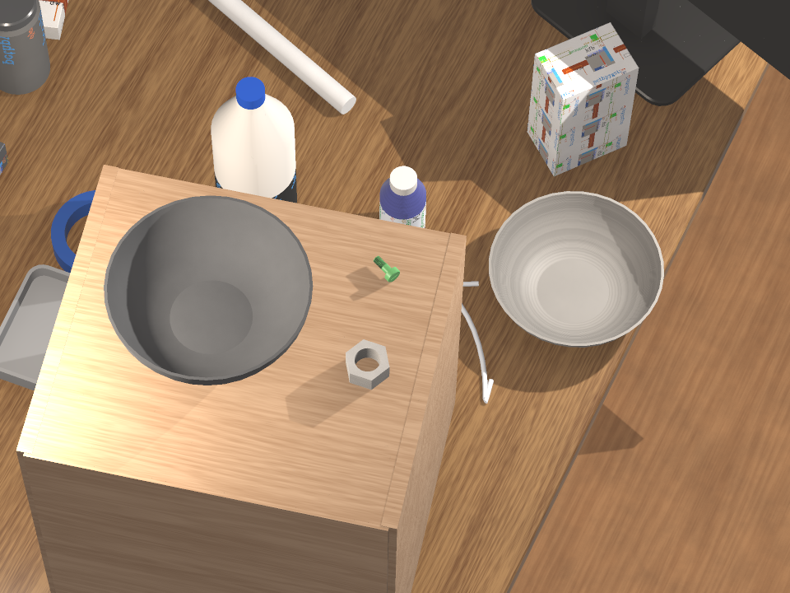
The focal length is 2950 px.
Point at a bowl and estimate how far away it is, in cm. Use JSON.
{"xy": [208, 290], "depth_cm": 284.8}
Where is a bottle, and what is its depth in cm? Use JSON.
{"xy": [403, 198], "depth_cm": 321.9}
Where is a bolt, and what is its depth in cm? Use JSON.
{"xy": [387, 269], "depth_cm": 285.2}
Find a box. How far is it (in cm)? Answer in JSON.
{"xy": [582, 99], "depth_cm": 322.0}
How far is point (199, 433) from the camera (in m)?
2.781
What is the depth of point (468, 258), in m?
3.298
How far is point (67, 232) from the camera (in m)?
3.299
